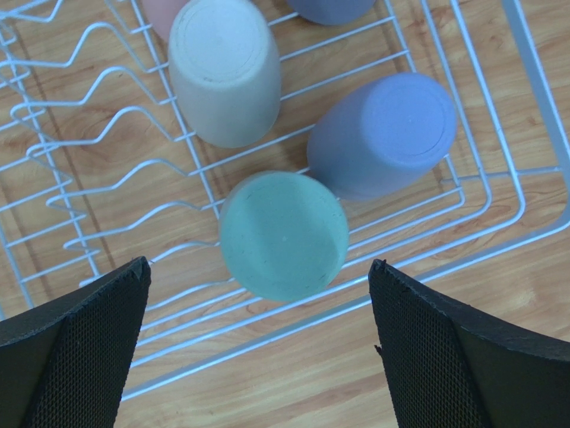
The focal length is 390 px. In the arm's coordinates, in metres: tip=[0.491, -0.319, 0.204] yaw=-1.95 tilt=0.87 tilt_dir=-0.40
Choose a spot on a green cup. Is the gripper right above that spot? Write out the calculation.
Green cup: pixel (285, 230)
Where the gripper would land: (257, 258)
Error right in the image ~ 0.012 m
Error up in the image ~ 0.012 m
Image right, in the arm's axes = (cos(yaw), sin(yaw)) = (cos(-1.95), sin(-1.95)) = (-0.370, -0.929)
Image up, in the arm's axes = (-sin(yaw), cos(yaw)) = (0.929, -0.370)
Move = error right * image right + error up * image up = 0.012 * (-0.370, -0.929) + 0.012 * (0.929, -0.370) = (0.007, -0.016) m
New position = tip + move = (0.491, -0.319) + (0.007, -0.016) = (0.498, -0.335) m
Distance to move = sqrt(0.007**2 + (-0.016)**2) = 0.017 m
Lined up (within 0.02 m)? 0.017 < 0.02, so yes
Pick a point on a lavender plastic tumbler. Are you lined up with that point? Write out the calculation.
Lavender plastic tumbler: pixel (382, 137)
Where the gripper would land: (257, 258)
Error right in the image ~ 0.065 m
Error up in the image ~ 0.060 m
Image right, in the arm's axes = (cos(yaw), sin(yaw)) = (cos(-1.95), sin(-1.95)) = (-0.370, -0.929)
Image up, in the arm's axes = (-sin(yaw), cos(yaw)) = (0.929, -0.370)
Move = error right * image right + error up * image up = 0.065 * (-0.370, -0.929) + 0.060 * (0.929, -0.370) = (0.032, -0.083) m
New position = tip + move = (0.491, -0.319) + (0.032, -0.083) = (0.523, -0.402) m
Distance to move = sqrt(0.032**2 + (-0.083)**2) = 0.089 m
Lined up (within 0.02 m)? 0.089 >= 0.02, so no
